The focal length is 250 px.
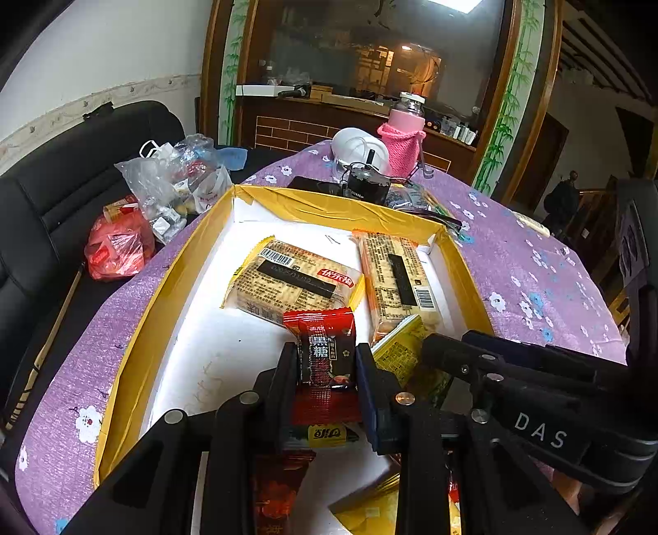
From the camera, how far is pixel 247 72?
2.952 feet

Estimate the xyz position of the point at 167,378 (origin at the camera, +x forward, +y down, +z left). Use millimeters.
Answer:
(132, 61, 102)

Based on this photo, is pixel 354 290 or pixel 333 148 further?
pixel 333 148

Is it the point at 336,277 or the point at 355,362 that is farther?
the point at 336,277

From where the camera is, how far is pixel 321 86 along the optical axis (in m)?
1.030

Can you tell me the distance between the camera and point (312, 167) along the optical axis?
39.6 cm

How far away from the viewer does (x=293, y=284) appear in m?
0.182

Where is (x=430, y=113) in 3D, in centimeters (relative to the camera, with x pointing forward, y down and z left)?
(96.3, -84.2, -52.2)

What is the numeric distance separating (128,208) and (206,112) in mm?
921

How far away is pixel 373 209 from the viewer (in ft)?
0.817

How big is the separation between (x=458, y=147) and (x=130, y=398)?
1300mm

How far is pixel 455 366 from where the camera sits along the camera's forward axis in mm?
111

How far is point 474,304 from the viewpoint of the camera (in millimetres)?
186

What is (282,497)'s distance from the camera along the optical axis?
7.8 centimetres

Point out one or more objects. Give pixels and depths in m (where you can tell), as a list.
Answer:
- yellow label [327, 434]: 0.104 m
- red bag [117, 247]: 0.519 m
- yellow box [165, 296]: 0.138 m
- small red-and-black candy packet [327, 354]: 0.112 m
- black sofa [62, 198]
- long cracker pack [401, 280]: 0.207 m

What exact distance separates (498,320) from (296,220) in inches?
9.70

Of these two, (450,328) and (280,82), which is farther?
(280,82)

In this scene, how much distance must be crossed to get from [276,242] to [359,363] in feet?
0.462
